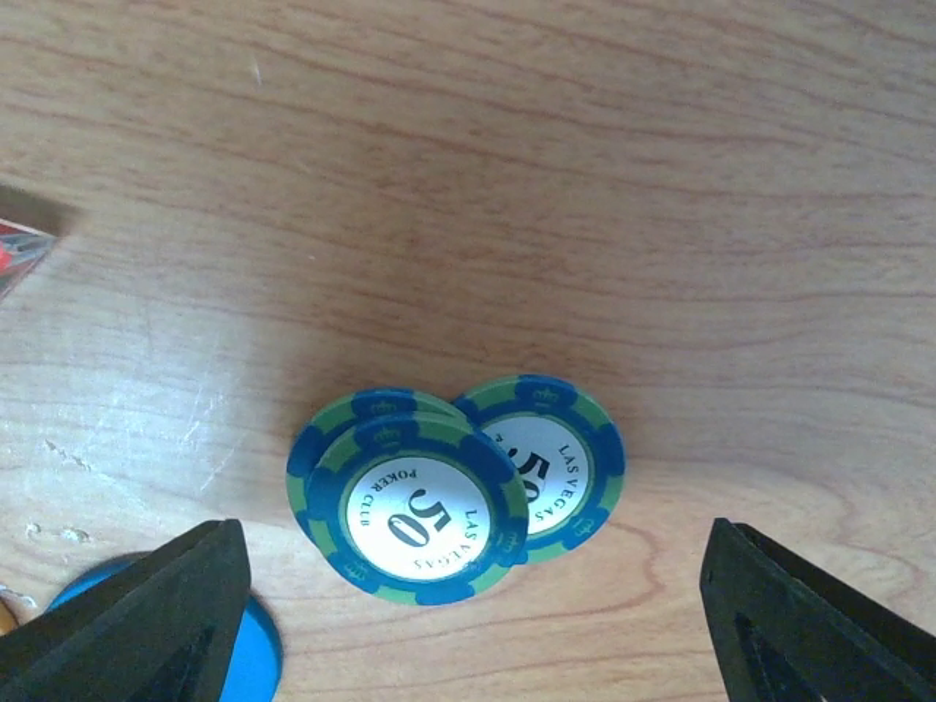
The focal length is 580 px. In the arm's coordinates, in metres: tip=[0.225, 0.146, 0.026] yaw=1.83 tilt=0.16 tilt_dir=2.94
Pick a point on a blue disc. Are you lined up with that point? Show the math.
Blue disc: pixel (560, 438)
Going straight down, the gripper lands at: (472, 530)
Error right in the picture ~ 0.016 m
Error up in the picture ~ 0.014 m
Picture right, in the arm's axes = (cos(yaw), sin(yaw)) = (cos(1.83), sin(1.83)) = (-0.256, 0.967)
Picture up, in the arm's axes = (-sin(yaw), cos(yaw)) = (-0.967, -0.256)
Move = error right * picture right + error up * picture up = 0.016 * (-0.256, 0.967) + 0.014 * (-0.967, -0.256) = (-0.018, 0.012) m
New position = tip + move = (0.225, 0.146) + (-0.018, 0.012) = (0.207, 0.158) m
Length of the move = sqrt((-0.018)**2 + 0.012**2) = 0.022 m
Lined up (within 0.02 m)? 0.022 >= 0.02, so no
